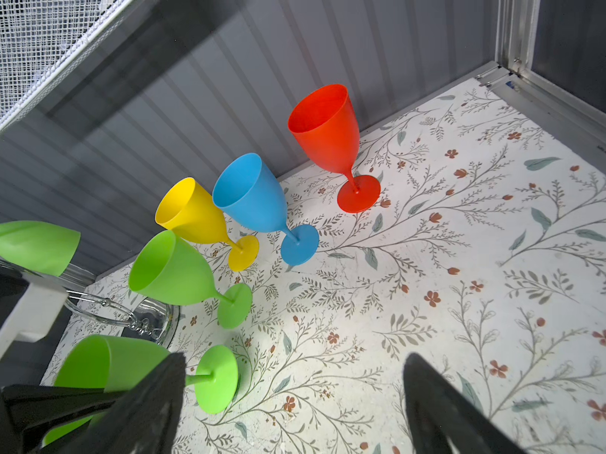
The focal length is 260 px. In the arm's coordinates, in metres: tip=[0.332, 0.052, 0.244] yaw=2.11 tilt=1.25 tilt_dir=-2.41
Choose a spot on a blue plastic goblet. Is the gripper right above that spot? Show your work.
Blue plastic goblet: pixel (247, 196)
Going straight down, the gripper lands at: (407, 426)
Offset right in the image: about -0.095 m
Offset up in the image: about 0.198 m
Image right, in the arm's axes = (cos(yaw), sin(yaw)) = (cos(2.11), sin(2.11)) = (-0.513, 0.858)
Image up, in the arm's axes = (-sin(yaw), cos(yaw)) = (-0.858, -0.513)
Move = offset right * image right + offset up * image up = -0.095 * (-0.513, 0.858) + 0.198 * (-0.858, -0.513) = (-0.121, -0.183) m
Target = tip + move = (0.332, 0.052) + (-0.121, -0.183) = (0.211, -0.131) m
Distance to move = sqrt((-0.121)^2 + (-0.183)^2) = 0.219 m
Lined up (within 0.02 m)? 0.219 >= 0.02, so no
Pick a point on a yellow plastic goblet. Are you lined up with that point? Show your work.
Yellow plastic goblet: pixel (187, 213)
Going straight down, the gripper lands at: (407, 426)
Offset right in the image: about -0.210 m
Offset up in the image: about 0.229 m
Image right, in the arm's axes = (cos(yaw), sin(yaw)) = (cos(2.11), sin(2.11)) = (-0.513, 0.858)
Image up, in the arm's axes = (-sin(yaw), cos(yaw)) = (-0.858, -0.513)
Move = offset right * image right + offset up * image up = -0.210 * (-0.513, 0.858) + 0.229 * (-0.858, -0.513) = (-0.089, -0.298) m
Target = tip + move = (0.332, 0.052) + (-0.089, -0.298) = (0.243, -0.246) m
Distance to move = sqrt((-0.089)^2 + (-0.298)^2) = 0.311 m
Lined up (within 0.02 m)? 0.311 >= 0.02, so no
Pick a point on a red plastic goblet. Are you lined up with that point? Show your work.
Red plastic goblet: pixel (331, 147)
Going straight down, the gripper lands at: (407, 426)
Offset right in the image: about 0.008 m (measured in the arm's xy plane; from this camera angle, the point appears left of the landing spot)
Offset up in the image: about 0.251 m
Image right, in the arm's axes = (cos(yaw), sin(yaw)) = (cos(2.11), sin(2.11)) = (-0.513, 0.858)
Image up, in the arm's axes = (-sin(yaw), cos(yaw)) = (-0.858, -0.513)
Move = offset right * image right + offset up * image up = 0.008 * (-0.513, 0.858) + 0.251 * (-0.858, -0.513) = (-0.219, -0.122) m
Target = tip + move = (0.332, 0.052) + (-0.219, -0.122) = (0.113, -0.070) m
Distance to move = sqrt((-0.219)^2 + (-0.122)^2) = 0.251 m
Lined up (within 0.02 m)? 0.251 >= 0.02, so no
